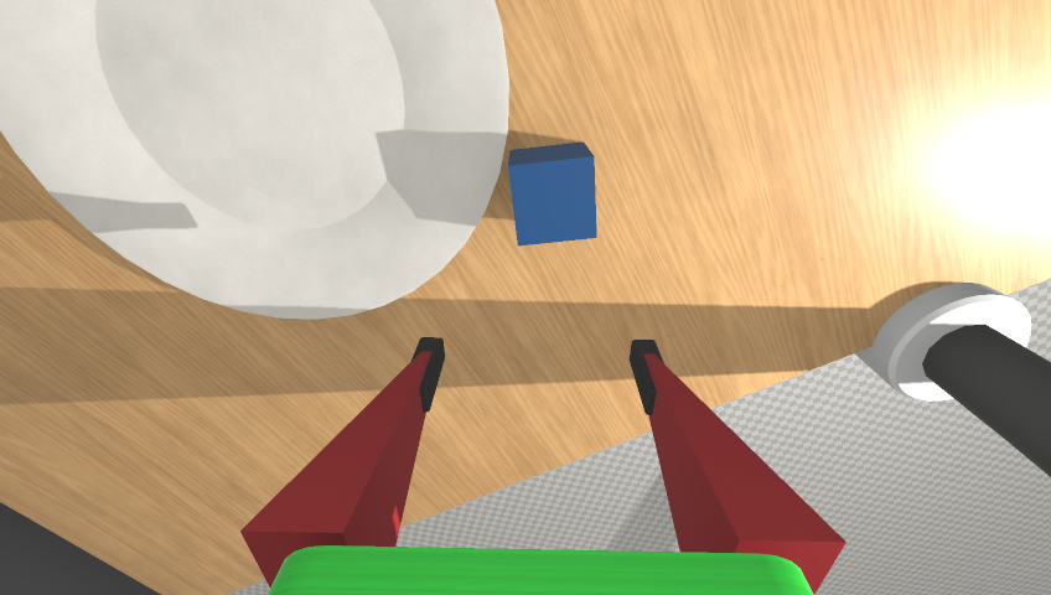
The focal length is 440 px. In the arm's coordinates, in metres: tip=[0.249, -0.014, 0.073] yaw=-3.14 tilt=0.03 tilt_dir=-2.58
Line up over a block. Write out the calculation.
Block: pixel (553, 193)
Going straight down, the gripper lands at: (531, 240)
Gap right in the picture: about 0.010 m
Gap up in the picture: about 0.042 m
Picture right, in the arm's axes = (cos(yaw), sin(yaw)) = (cos(-3.14), sin(-3.14)) = (-1.000, -0.002)
Picture up, in the arm's axes = (-sin(yaw), cos(yaw)) = (0.002, -1.000)
Move = gap right * picture right + gap up * picture up = 0.010 * (-1.000, -0.002) + 0.042 * (0.002, -1.000) = (-0.010, -0.042) m
New position = tip + move = (0.249, -0.014) + (-0.010, -0.042) = (0.239, -0.056) m
Length of the move = sqrt((-0.010)^2 + (-0.042)^2) = 0.043 m
Already lined up (within 0.02 m)? 0.043 >= 0.02, so no
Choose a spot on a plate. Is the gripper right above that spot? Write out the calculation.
Plate: pixel (264, 138)
Going straight down, the gripper lands at: (531, 240)
Gap right in the picture: about -0.150 m
Gap up in the picture: about 0.062 m
Picture right, in the arm's axes = (cos(yaw), sin(yaw)) = (cos(-3.14), sin(-3.14)) = (-1.000, -0.002)
Picture up, in the arm's axes = (-sin(yaw), cos(yaw)) = (0.002, -1.000)
Move = gap right * picture right + gap up * picture up = -0.150 * (-1.000, -0.002) + 0.062 * (0.002, -1.000) = (0.150, -0.062) m
New position = tip + move = (0.249, -0.014) + (0.150, -0.062) = (0.399, -0.076) m
Length of the move = sqrt(0.150^2 + (-0.062)^2) = 0.162 m
Lined up (within 0.02 m)? 0.162 >= 0.02, so no
